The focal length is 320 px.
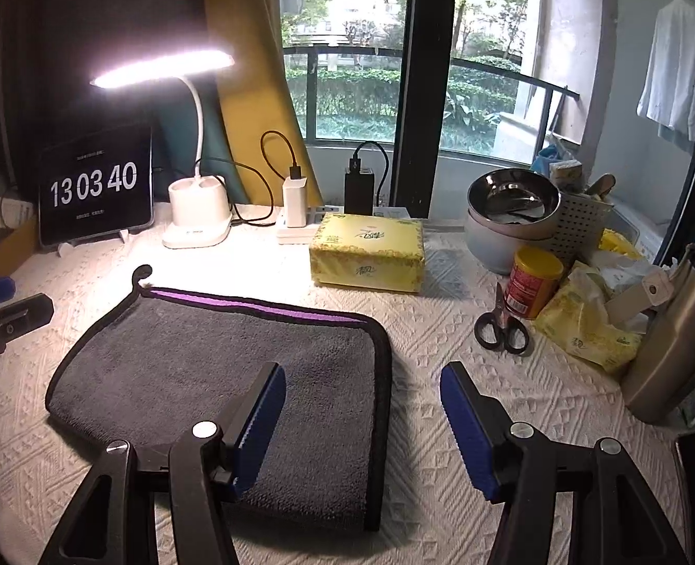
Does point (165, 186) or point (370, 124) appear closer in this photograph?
point (165, 186)

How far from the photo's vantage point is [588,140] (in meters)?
1.51

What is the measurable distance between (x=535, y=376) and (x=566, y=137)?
216.9 centimetres

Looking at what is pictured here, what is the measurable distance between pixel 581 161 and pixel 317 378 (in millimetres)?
2270

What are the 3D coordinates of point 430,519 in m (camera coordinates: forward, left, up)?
(0.159, -0.051, -0.152)

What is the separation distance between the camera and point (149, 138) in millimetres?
416

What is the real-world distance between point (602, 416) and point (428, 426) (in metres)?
0.17

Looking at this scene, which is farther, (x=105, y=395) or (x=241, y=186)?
(x=241, y=186)

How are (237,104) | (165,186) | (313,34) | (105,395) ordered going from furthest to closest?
(313,34) → (165,186) → (237,104) → (105,395)

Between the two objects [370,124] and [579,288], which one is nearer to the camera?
[579,288]

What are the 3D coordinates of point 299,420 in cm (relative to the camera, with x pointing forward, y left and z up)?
(20.9, 3.5, -9.7)

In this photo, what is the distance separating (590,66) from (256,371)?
2412mm

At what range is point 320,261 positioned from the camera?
33.7 centimetres

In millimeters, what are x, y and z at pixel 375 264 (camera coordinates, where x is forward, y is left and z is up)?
(329, -28, 18)

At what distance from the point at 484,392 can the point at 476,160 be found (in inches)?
89.34

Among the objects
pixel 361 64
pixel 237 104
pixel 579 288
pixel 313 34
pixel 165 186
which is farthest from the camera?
pixel 361 64

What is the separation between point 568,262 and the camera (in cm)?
37.3

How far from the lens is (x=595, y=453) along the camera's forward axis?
2.18 inches

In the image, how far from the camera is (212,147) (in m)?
0.42

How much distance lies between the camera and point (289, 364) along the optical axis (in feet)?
0.83

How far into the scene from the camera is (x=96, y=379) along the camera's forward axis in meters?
0.21

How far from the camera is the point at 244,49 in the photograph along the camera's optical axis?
0.31 meters

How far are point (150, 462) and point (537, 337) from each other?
0.34 m
